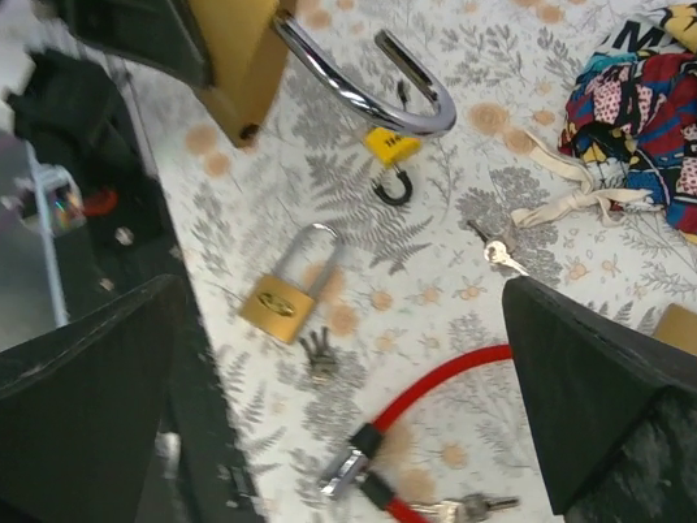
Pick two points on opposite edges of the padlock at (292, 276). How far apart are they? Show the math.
Physical span ≈ 5.0 cm
Edge pixels: (275, 265), (319, 293)
Apparent span = √((319 - 275)² + (293 - 265)²) = 52 px
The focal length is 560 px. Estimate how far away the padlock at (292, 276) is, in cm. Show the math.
Depth = focal length · physical span / apparent span = 560 · 5.0 / 52 = 53.8 cm
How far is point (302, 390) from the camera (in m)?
0.473
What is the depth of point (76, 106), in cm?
48.0
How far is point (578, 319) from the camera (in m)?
0.108
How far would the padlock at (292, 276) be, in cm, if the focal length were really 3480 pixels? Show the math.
Depth = focal length · physical span / apparent span = 3480 · 5.0 / 52 = 334.6 cm
